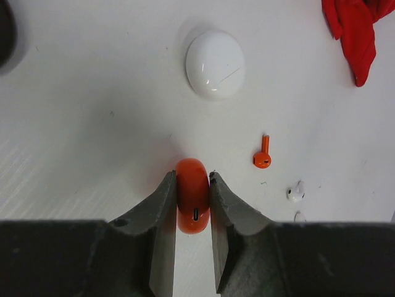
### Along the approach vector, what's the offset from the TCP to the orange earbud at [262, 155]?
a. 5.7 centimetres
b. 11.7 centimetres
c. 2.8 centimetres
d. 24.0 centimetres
a. 5.7 centimetres

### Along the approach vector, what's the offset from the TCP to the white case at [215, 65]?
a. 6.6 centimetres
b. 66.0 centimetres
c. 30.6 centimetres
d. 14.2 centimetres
a. 6.6 centimetres

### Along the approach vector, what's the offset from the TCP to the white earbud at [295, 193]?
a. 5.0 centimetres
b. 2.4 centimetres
a. 5.0 centimetres

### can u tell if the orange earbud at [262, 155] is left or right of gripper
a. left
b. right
b. right

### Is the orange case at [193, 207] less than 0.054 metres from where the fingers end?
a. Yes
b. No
a. Yes

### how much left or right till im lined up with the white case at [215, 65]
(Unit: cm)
1.4 centimetres to the right.

